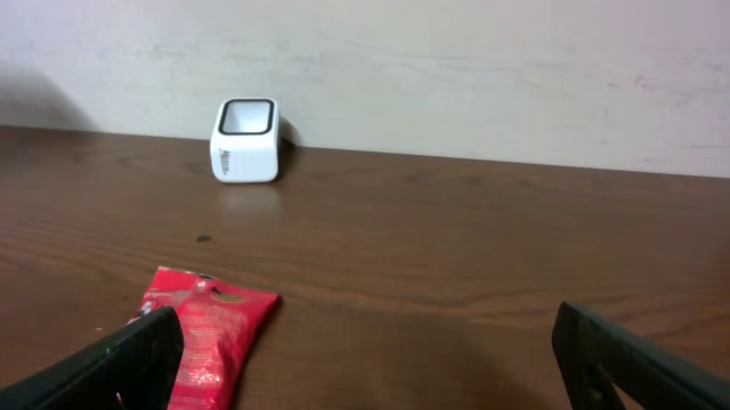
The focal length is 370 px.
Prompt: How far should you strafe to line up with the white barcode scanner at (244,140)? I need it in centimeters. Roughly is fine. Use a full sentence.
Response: Centering the tool tip on the white barcode scanner at (244,140) calls for a sideways translation of 15cm to the left.

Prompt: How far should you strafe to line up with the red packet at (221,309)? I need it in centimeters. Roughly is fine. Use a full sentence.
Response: Centering the tool tip on the red packet at (221,309) calls for a sideways translation of 10cm to the left.

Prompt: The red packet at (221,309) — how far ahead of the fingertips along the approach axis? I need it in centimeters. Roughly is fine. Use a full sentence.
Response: The forward offset of the red packet at (221,309) from the gripper's fingertips along the tool axis is 14cm.

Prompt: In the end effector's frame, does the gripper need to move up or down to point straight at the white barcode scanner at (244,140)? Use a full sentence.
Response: For pointing at the white barcode scanner at (244,140), the required vertical shift in the end effector's frame is down.

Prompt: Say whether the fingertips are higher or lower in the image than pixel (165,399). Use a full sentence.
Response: The fingertips are higher in the image.

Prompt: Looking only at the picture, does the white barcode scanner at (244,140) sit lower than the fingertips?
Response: No.

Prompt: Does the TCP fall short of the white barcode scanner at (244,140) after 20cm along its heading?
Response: Yes.

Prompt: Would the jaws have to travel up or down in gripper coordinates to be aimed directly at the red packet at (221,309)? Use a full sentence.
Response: For pointing at the red packet at (221,309), the required vertical shift in the gripper frame is down.

